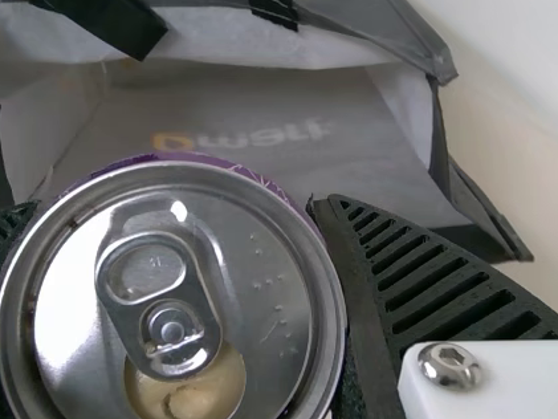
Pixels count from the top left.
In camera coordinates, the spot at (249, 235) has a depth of 8.7 centimetres.
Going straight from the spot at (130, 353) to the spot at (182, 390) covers 1.1 centimetres.
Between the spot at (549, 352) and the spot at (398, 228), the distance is 3.9 centimetres.
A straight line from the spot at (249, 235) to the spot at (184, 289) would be 1.4 centimetres long.
